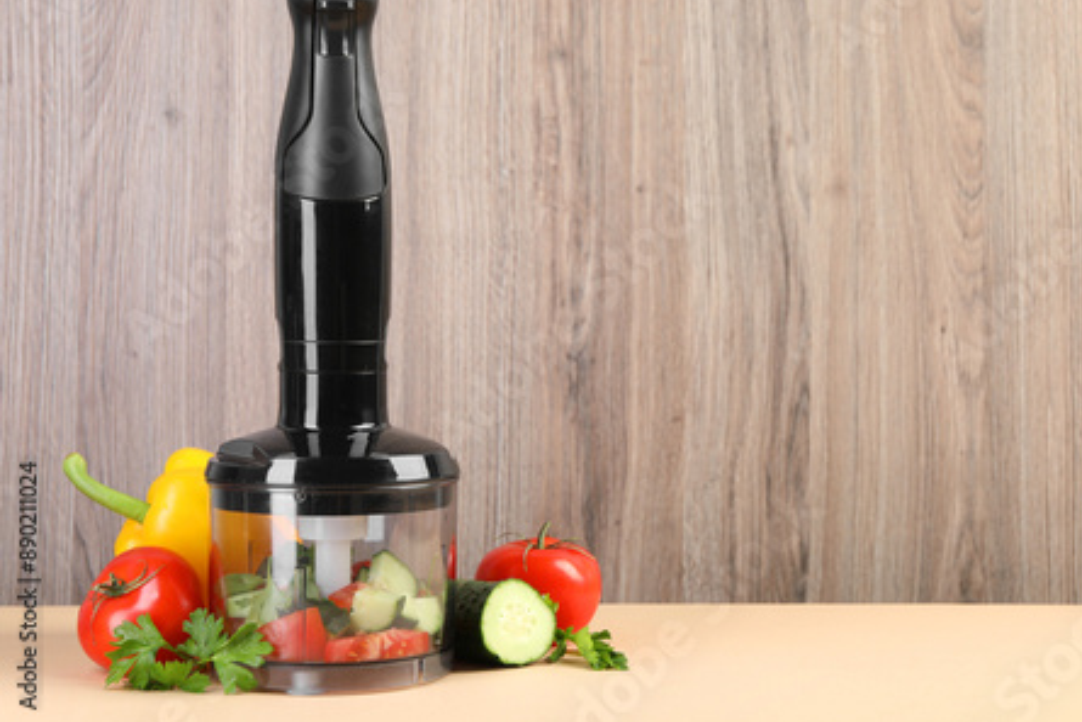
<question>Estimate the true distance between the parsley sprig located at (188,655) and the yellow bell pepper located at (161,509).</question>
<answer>Roughly 11.3 centimetres.</answer>
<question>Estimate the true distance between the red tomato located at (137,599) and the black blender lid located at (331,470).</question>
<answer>Roughly 12.7 centimetres.</answer>
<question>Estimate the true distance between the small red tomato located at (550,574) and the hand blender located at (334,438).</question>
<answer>Roughly 15.0 centimetres.</answer>
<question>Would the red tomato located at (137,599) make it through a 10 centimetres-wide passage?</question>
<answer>Yes.</answer>
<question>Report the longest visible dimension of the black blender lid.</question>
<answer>Around 12.5 centimetres, longest side.</answer>
